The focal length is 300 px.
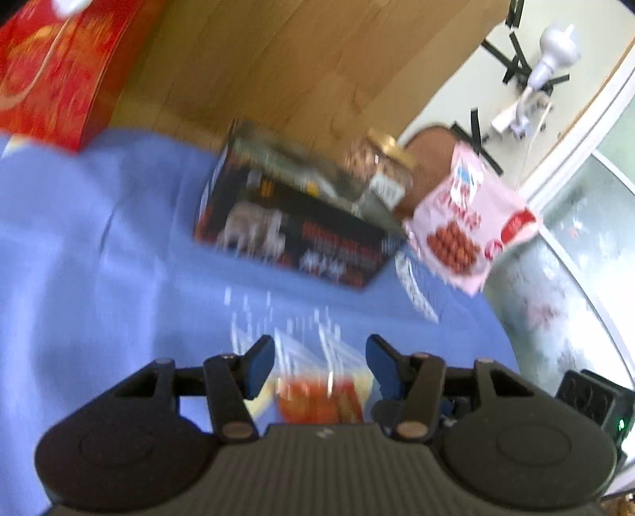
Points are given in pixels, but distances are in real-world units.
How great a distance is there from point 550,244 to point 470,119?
0.368 m

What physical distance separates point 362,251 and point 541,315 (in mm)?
561

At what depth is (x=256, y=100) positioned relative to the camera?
0.345 m

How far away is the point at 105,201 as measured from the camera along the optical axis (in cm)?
18.2

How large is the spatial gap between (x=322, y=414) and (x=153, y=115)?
0.395m

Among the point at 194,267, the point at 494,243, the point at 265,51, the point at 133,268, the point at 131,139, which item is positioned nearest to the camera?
the point at 133,268

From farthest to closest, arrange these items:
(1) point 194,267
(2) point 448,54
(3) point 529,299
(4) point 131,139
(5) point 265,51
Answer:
(3) point 529,299
(2) point 448,54
(5) point 265,51
(4) point 131,139
(1) point 194,267

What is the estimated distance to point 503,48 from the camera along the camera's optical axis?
1.105ft

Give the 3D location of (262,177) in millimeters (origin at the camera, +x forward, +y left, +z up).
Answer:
(209, 47, 71)

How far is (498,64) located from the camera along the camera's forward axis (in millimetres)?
364

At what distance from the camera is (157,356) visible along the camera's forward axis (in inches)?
5.73

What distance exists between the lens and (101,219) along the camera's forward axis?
171 millimetres

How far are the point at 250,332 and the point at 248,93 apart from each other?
313mm

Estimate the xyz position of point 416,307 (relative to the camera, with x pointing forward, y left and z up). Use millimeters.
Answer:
(396, -127, -48)

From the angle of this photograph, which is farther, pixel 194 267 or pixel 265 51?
pixel 265 51

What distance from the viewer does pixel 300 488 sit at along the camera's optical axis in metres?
0.043

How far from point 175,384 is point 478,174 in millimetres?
540

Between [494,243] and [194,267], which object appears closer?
[194,267]

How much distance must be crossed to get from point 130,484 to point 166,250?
19.3 cm

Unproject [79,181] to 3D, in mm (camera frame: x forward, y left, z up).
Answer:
(175, 205, 76)

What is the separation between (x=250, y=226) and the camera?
0.236m

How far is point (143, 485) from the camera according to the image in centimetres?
3.7
